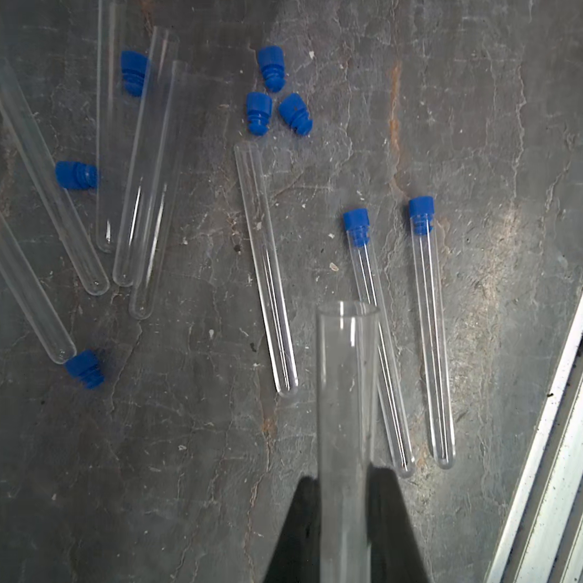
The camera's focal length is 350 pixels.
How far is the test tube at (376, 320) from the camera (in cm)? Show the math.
Actual span ≈ 16.4 cm
Opposite edges: (354, 209), (408, 477)
Span in pixels = sqrt((408 - 354)^2 + (477 - 209)^2) = 273 px
Depth = focal length * actual span / span in pixels = 350 * 16.4 / 273 = 21.0 cm
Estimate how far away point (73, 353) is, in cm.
22.1
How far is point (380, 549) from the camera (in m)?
0.070
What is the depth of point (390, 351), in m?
0.228
